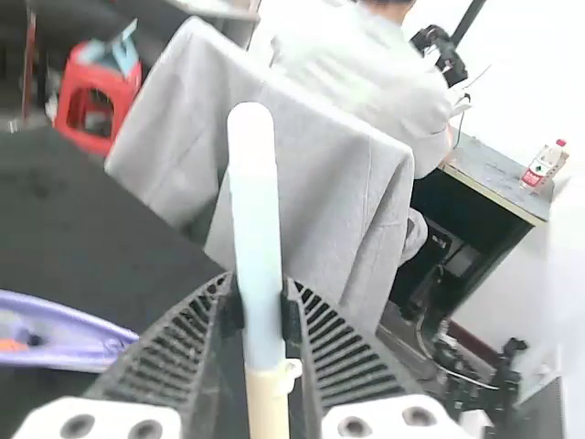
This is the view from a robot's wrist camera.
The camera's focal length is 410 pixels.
Which is further off, the pouch at x=55, y=334 or the pale blue-white pen at x=257, y=238? the pouch
Is the spot at x=463, y=129 in front of the spot at x=427, y=358, as seen from the camera? Answer yes or no. no
Between the pouch at x=55, y=334 and the pale blue-white pen at x=257, y=238, how far is it in metres? No need to be exact. 0.22 meters
Range to the spot at x=540, y=257 in metres? No need to be exact. 1.57 meters
Between the spot at x=397, y=417 and the spot at x=201, y=174, how far is it in metres? No need to be exact. 0.75 meters
